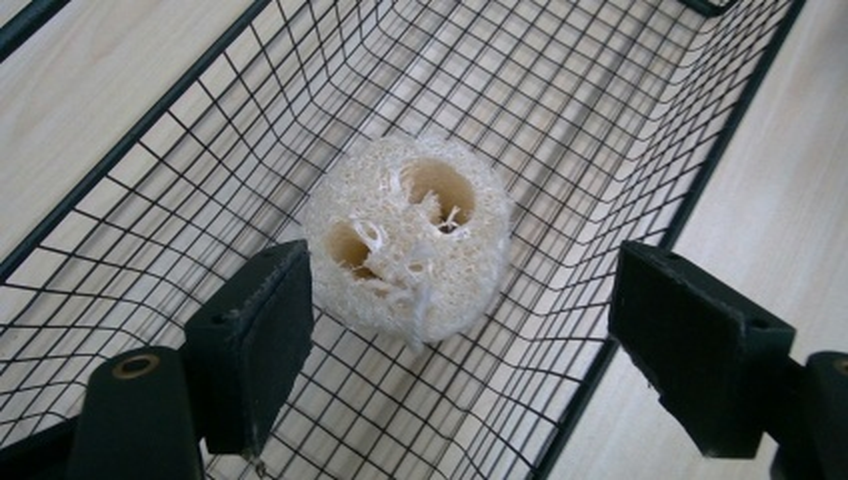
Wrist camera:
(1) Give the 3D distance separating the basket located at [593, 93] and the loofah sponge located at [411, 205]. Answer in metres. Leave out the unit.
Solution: 0.153
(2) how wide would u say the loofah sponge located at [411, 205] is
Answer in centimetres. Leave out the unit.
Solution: 5.5
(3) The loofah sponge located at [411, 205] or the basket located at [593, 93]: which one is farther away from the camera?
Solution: basket
